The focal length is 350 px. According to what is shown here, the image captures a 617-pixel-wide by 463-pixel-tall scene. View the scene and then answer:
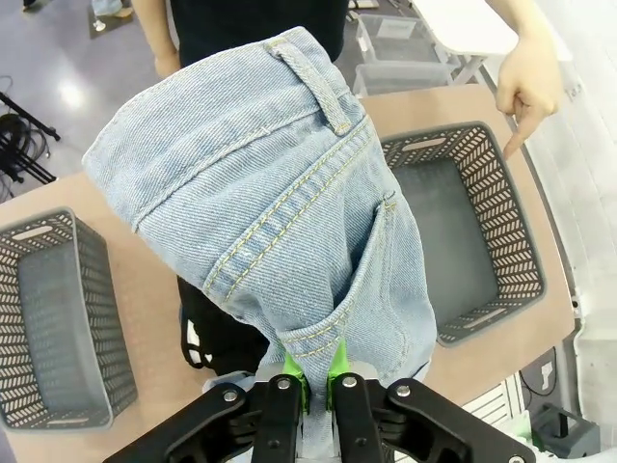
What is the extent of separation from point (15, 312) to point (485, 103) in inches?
40.23

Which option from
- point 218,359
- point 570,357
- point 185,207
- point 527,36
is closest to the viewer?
point 185,207

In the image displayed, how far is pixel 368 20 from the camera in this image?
1665 mm

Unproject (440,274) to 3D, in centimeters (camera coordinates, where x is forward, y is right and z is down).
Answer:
(56.3, 22.8, 7.1)

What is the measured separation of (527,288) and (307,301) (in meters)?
0.532

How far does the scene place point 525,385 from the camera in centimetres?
145.1

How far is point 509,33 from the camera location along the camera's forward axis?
2.522ft

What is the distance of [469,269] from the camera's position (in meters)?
0.571

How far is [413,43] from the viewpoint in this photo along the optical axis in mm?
1787

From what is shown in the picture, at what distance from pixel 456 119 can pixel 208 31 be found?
0.513 m

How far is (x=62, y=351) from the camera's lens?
0.458 metres

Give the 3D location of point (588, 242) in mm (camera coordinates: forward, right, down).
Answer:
(1379, 1461, 52)

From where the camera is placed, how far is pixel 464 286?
56.3 centimetres

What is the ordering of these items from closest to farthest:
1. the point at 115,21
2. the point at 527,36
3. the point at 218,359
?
the point at 527,36 → the point at 218,359 → the point at 115,21

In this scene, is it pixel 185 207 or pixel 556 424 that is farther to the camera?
pixel 556 424

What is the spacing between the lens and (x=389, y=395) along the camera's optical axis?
0.314ft

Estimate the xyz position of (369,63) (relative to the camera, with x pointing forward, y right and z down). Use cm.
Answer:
(164.0, 32.8, -87.6)

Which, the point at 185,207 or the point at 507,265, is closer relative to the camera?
the point at 185,207

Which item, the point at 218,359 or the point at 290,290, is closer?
the point at 290,290

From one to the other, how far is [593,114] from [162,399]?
6.228 ft

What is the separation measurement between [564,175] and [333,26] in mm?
1569

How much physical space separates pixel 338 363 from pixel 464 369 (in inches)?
21.07

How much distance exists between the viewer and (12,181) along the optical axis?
1.340 meters
